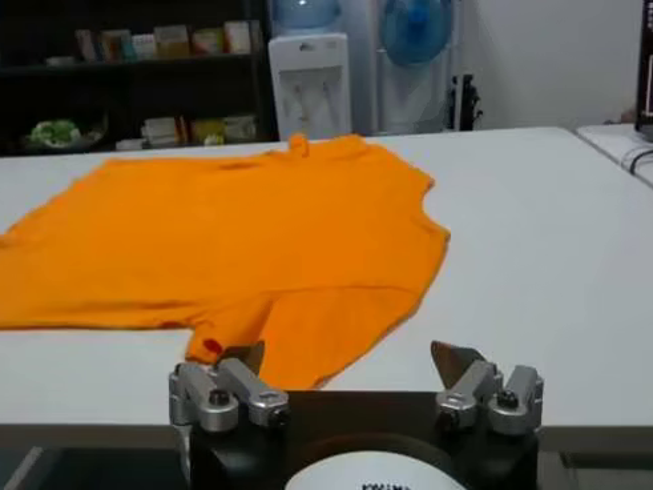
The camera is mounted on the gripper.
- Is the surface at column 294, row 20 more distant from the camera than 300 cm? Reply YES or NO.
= NO.
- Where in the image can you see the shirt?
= column 218, row 245
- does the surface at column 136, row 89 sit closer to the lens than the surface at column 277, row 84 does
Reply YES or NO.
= NO.
